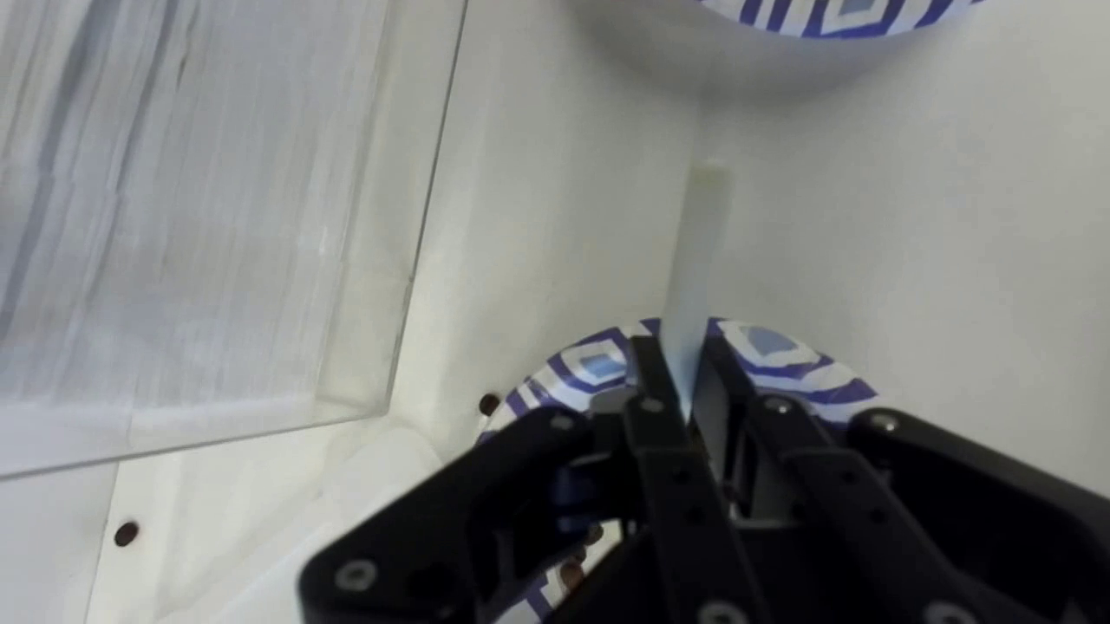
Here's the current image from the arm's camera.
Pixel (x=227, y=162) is 0.081 metres above the tabletop.
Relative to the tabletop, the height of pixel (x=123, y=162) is 0.114 metres.
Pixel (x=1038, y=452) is 0.000 metres above the tabletop.
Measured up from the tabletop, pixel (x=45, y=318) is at 0.125 metres.
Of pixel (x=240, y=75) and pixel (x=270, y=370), pixel (x=270, y=370) is lower.
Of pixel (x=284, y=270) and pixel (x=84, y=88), pixel (x=284, y=270) is lower.
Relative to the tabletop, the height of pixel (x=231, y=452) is 0.000 metres.
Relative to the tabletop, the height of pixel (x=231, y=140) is 0.081 metres.
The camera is 0.238 metres above the tabletop.
